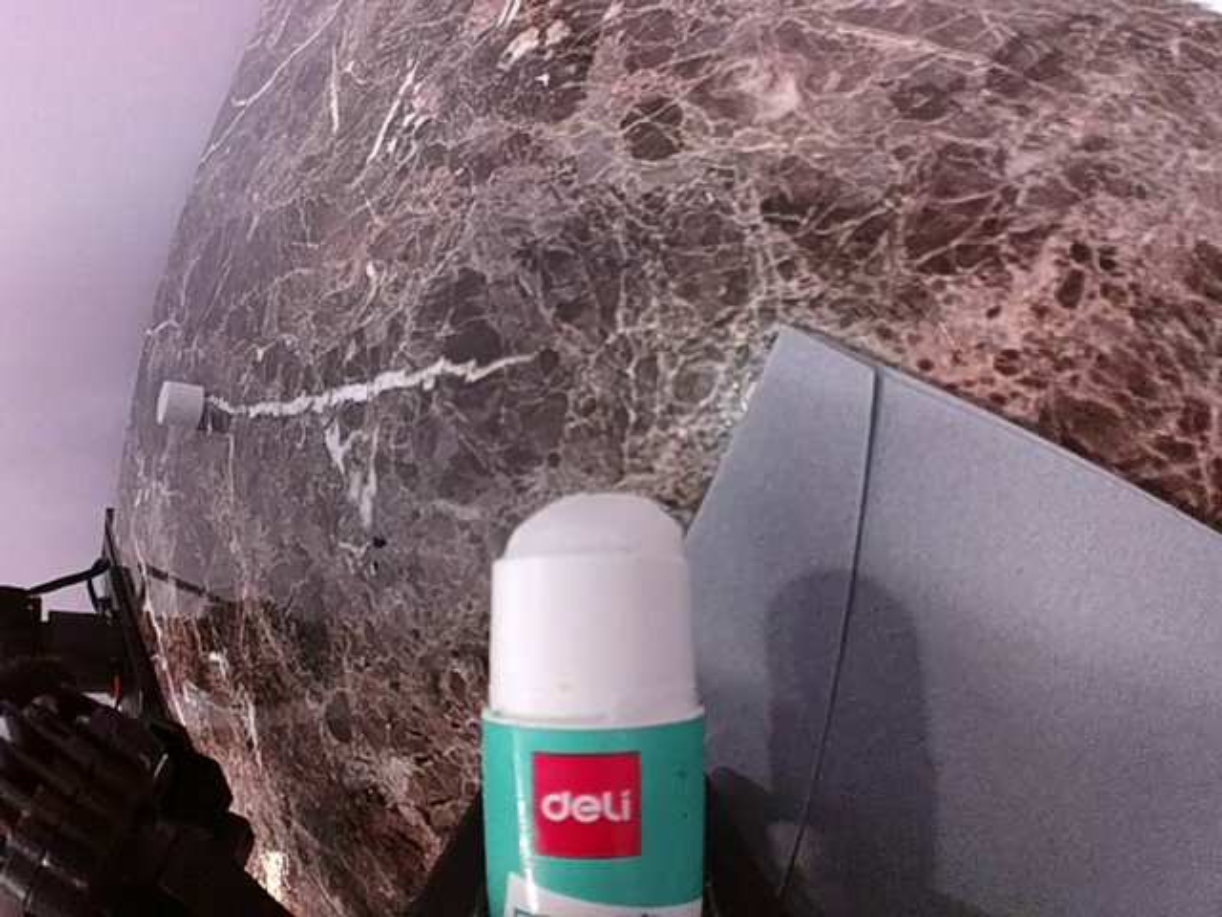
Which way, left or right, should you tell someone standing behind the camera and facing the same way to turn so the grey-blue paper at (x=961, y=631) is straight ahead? right
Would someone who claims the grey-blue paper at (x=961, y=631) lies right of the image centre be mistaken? no
